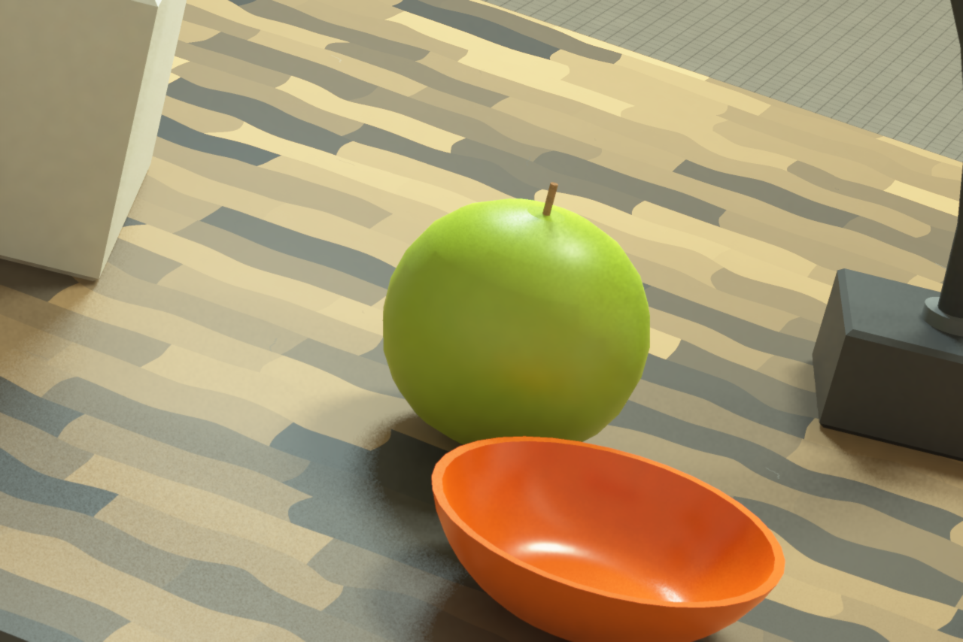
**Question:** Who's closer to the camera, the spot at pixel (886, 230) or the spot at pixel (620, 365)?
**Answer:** spot at pixel (620, 365)

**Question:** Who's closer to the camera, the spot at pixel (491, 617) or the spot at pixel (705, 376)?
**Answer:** spot at pixel (491, 617)

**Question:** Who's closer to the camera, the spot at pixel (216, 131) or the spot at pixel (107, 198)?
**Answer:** spot at pixel (107, 198)

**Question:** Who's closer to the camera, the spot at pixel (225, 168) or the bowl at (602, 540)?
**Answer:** bowl at (602, 540)

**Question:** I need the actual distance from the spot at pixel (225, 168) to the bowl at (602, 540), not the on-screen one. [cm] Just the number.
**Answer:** 30.1

